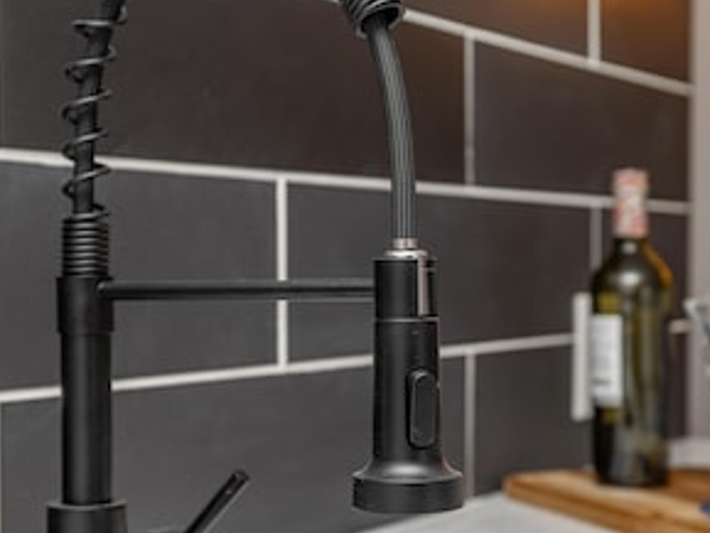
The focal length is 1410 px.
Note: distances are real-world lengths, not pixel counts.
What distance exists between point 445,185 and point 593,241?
1.01 feet

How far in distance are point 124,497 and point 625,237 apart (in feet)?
1.96

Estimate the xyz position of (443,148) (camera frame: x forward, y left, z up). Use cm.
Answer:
(130, -8, 11)

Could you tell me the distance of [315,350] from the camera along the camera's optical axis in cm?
112

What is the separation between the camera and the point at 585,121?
1536 millimetres

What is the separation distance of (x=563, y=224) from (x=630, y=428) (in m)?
0.25

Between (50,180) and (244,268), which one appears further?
(244,268)

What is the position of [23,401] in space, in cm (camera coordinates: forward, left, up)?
(86, 20, -8)

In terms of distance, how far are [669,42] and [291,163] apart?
31.0 inches

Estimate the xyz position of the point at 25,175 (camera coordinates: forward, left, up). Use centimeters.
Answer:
(86, 20, 6)

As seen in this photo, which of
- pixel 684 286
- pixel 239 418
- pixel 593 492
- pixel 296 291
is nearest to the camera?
pixel 296 291

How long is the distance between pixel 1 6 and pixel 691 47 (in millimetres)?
1141

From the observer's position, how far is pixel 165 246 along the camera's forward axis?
0.98 meters

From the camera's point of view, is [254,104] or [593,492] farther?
[593,492]

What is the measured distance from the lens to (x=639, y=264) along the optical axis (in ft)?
4.39

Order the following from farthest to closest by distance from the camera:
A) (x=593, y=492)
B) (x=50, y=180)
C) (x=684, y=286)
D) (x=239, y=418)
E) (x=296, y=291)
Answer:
(x=684, y=286) > (x=593, y=492) > (x=239, y=418) > (x=50, y=180) > (x=296, y=291)

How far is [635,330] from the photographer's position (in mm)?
1328

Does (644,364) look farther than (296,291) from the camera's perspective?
Yes

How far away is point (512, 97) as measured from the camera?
140 centimetres

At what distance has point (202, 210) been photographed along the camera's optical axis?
1007 mm

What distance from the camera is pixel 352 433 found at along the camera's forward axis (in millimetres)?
1160

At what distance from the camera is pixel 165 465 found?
3.19ft

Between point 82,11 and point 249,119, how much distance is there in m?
0.18
